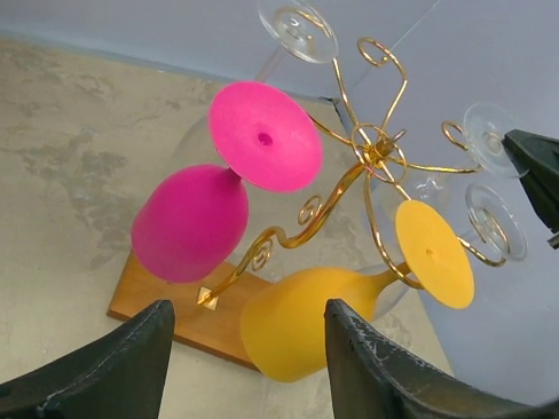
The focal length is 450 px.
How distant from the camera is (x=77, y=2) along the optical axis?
2.046 ft

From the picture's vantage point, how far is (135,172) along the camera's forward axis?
603 millimetres

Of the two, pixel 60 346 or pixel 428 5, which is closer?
pixel 60 346

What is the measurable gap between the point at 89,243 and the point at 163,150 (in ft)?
0.629

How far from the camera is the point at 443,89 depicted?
2.775 feet

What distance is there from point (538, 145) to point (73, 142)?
518 millimetres

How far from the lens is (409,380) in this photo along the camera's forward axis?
81 millimetres

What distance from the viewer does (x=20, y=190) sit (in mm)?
499

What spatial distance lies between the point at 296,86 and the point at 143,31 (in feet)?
1.120

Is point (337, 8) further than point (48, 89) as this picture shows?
Yes

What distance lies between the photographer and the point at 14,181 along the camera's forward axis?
0.501 metres

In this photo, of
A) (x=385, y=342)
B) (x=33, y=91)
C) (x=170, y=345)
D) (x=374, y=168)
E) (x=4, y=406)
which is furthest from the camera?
(x=33, y=91)

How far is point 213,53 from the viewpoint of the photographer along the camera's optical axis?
78.8 centimetres

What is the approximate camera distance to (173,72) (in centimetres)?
75.0

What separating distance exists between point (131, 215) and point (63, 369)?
0.502 meters

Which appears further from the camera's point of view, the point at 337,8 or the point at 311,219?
the point at 337,8

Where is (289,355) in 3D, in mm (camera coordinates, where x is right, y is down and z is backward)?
(7, 111, -332)

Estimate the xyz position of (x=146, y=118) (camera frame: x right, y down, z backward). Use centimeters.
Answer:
(-19.7, -13.4, -66.3)

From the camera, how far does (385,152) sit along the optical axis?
1.131 feet

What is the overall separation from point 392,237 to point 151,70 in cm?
57.7

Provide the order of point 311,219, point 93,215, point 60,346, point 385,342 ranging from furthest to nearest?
point 93,215
point 60,346
point 311,219
point 385,342

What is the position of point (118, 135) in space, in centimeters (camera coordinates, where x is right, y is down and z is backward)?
(-22.3, -10.2, -61.8)

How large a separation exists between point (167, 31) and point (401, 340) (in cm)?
63.1
